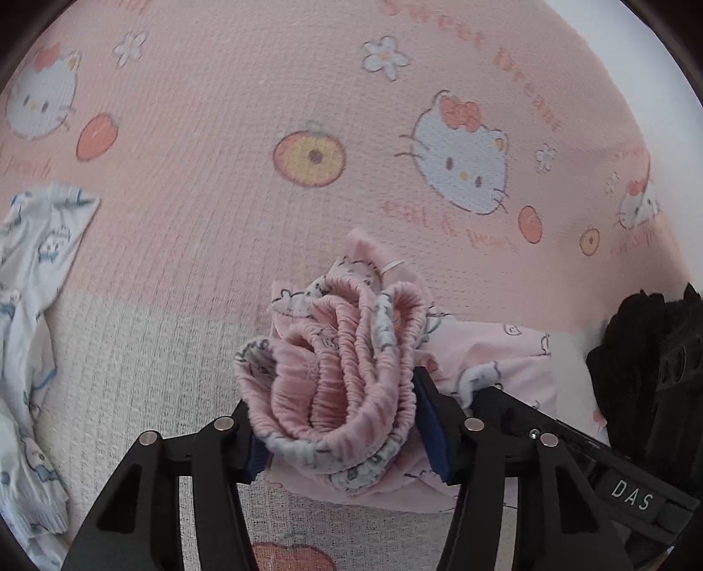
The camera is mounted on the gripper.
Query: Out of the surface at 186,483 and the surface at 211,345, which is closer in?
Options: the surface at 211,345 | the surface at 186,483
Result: the surface at 186,483
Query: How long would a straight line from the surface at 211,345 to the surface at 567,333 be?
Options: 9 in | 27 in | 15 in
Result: 15 in
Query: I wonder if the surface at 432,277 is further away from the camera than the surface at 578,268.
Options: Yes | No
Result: No
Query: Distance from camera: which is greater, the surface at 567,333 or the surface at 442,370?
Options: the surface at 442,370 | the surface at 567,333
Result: the surface at 567,333
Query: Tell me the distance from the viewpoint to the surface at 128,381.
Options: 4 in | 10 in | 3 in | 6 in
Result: 4 in
